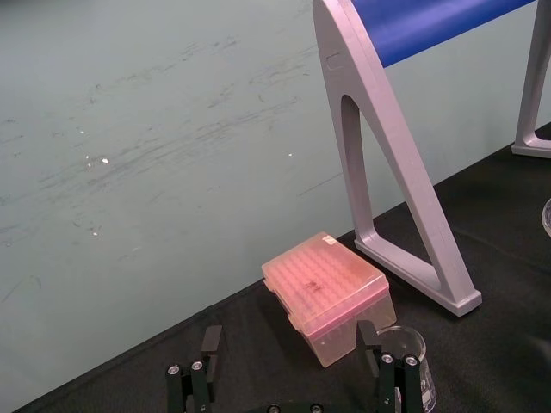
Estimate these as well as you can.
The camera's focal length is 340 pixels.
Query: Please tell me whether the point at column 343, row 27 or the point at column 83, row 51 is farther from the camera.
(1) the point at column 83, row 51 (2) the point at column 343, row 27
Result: 1
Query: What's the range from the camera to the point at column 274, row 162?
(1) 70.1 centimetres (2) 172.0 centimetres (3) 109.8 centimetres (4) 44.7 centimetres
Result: 1
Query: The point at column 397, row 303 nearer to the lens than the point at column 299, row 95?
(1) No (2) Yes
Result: 2
